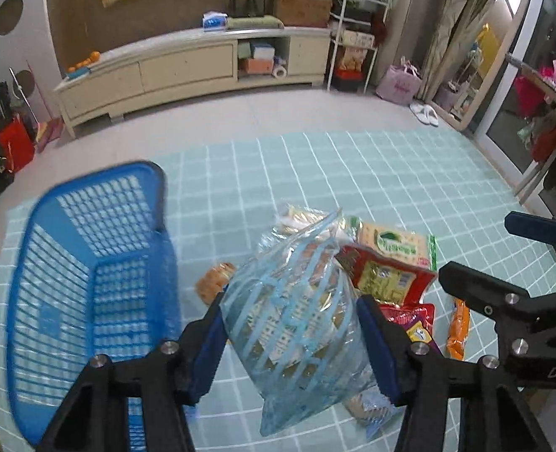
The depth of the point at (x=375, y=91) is 159.1 centimetres.
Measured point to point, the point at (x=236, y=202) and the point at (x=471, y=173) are 51.1 centimetres apart.
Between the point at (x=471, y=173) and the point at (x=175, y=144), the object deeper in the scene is the point at (x=175, y=144).
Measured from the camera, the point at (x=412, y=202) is 38.2 centimetres away.
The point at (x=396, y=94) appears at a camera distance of 146.9 centimetres.
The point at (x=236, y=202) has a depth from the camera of 36.1 centimetres.
